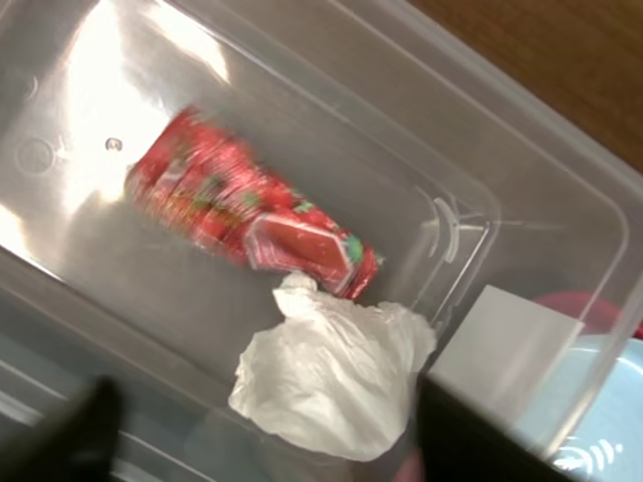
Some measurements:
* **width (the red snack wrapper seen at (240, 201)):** 0.05 m
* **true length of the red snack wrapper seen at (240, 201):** 0.14 m
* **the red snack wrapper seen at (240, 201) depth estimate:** 0.23 m
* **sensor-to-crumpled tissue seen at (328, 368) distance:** 0.20 m
